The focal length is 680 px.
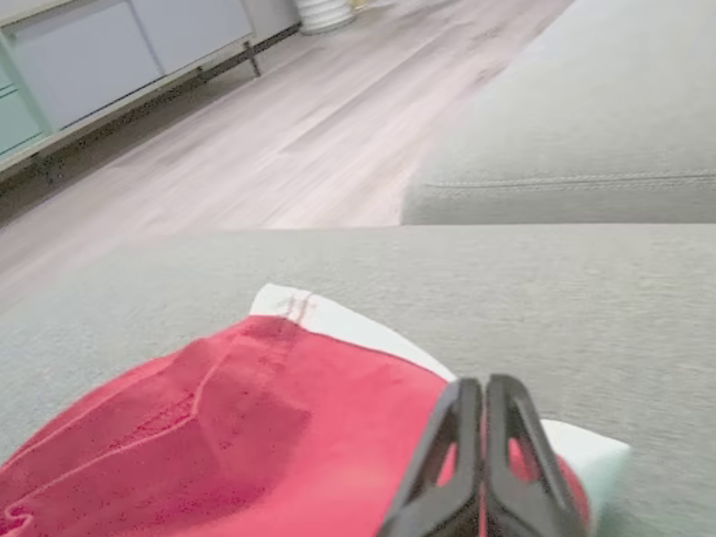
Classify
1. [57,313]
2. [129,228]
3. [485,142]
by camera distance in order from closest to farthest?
1. [57,313]
2. [485,142]
3. [129,228]

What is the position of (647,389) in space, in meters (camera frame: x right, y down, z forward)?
(0.108, 0.045, 0.238)

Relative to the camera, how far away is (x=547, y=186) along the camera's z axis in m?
0.547

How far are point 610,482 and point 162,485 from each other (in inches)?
5.05

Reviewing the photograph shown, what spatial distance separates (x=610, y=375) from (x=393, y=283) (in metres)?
0.161

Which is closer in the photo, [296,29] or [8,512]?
[8,512]

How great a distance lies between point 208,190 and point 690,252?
5.618 ft

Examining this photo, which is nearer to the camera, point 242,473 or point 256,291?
point 242,473

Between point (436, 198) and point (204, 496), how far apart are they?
1.489 ft

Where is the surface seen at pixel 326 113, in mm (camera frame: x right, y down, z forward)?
(-91, -488, 2267)

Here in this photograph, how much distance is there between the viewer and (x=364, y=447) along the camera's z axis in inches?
7.63

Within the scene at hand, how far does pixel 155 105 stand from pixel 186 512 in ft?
10.339

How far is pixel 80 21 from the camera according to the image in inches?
95.75

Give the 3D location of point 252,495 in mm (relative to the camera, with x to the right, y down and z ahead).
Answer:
(-30, 65, 195)

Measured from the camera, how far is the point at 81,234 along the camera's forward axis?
6.409ft

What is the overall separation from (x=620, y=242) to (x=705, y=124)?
0.206 m

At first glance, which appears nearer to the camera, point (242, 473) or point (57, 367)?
point (242, 473)

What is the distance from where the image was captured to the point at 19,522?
0.184m

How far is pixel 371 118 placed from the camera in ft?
6.788

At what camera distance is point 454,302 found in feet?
1.130

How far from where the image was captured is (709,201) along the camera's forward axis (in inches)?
18.56

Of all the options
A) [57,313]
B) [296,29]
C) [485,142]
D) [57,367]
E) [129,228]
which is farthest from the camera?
[296,29]

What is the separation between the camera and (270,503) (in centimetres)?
19.0
